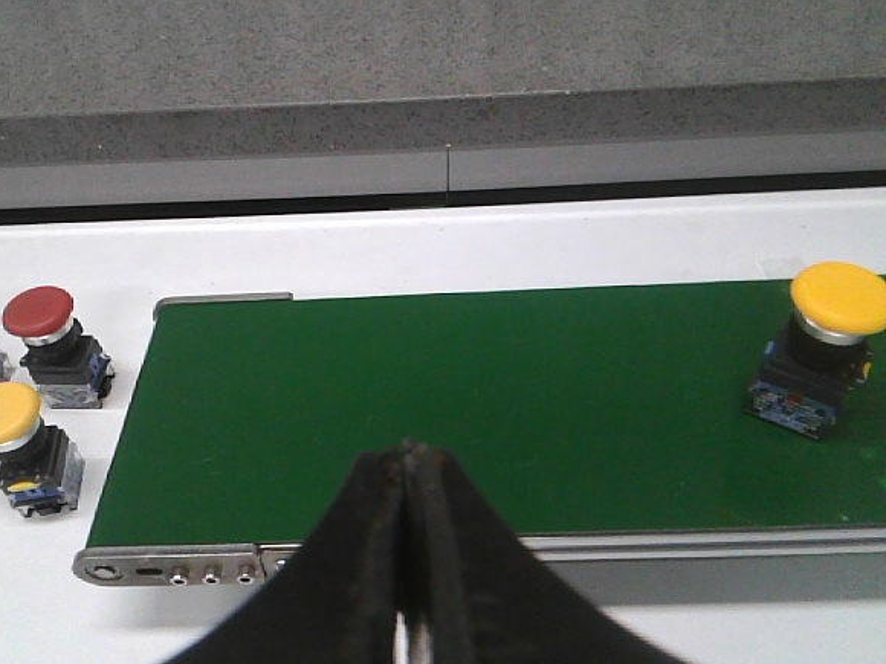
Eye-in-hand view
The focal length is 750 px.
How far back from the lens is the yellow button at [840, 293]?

roughly 0.324 metres

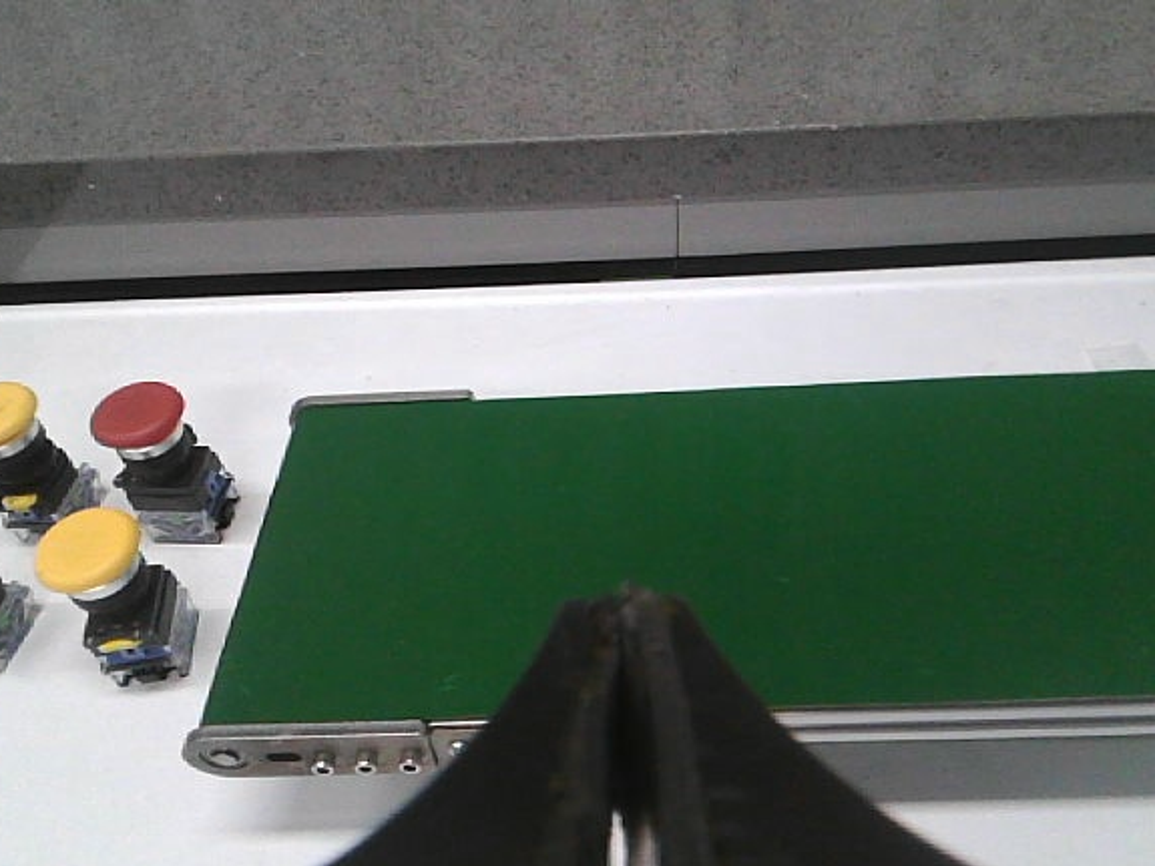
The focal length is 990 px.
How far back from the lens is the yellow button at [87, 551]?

roughly 0.369 metres

